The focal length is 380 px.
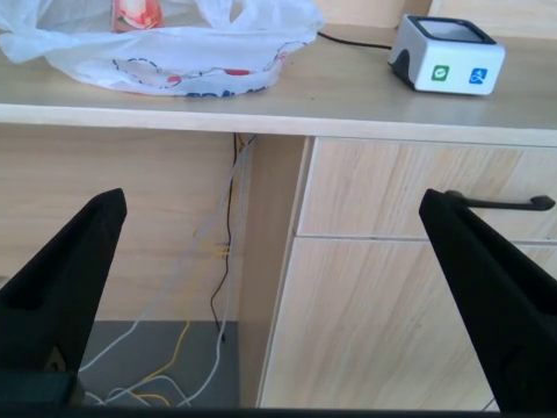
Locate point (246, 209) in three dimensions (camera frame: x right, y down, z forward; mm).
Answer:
(-82, 4, 969)

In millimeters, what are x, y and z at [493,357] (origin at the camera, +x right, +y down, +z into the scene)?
(52, 36, 95)

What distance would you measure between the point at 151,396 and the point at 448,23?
1.12 meters

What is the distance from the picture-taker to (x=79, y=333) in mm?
90

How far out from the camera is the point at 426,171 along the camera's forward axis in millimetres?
426

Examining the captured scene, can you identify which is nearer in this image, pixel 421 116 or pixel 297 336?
pixel 421 116

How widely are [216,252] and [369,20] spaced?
689mm

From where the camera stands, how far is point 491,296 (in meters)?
0.10

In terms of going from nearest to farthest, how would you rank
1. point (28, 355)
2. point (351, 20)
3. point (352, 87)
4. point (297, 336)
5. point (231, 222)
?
1. point (28, 355)
2. point (352, 87)
3. point (297, 336)
4. point (351, 20)
5. point (231, 222)

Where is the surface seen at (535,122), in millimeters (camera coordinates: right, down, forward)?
(275, -92, 428)

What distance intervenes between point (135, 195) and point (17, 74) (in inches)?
22.64

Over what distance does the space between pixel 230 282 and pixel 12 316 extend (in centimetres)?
109.8

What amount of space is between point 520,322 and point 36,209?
3.614 ft

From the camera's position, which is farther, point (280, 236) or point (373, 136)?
point (280, 236)

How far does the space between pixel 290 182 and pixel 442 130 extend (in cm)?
17.1

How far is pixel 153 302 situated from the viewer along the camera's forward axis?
1192 millimetres

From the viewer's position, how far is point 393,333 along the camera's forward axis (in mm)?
604

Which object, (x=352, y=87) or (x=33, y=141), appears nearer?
(x=352, y=87)

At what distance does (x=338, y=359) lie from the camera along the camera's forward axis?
0.63 metres

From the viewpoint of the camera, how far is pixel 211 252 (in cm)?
107.3

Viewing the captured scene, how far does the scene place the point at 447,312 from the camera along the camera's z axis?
1.952 ft

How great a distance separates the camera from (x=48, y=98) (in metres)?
0.34

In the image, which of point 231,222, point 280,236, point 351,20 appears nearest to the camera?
point 280,236
